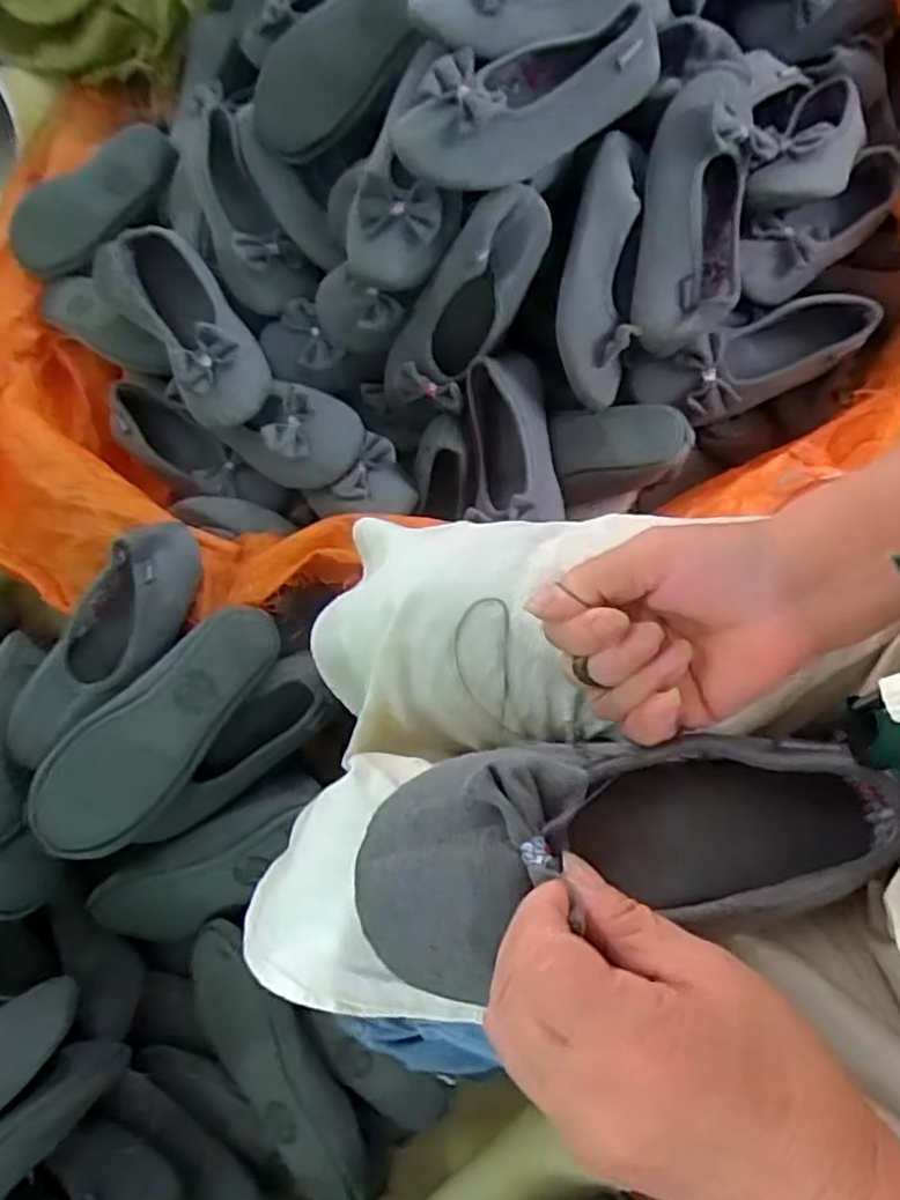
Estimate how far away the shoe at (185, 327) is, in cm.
77.7
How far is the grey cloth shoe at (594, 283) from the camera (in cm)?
65.4
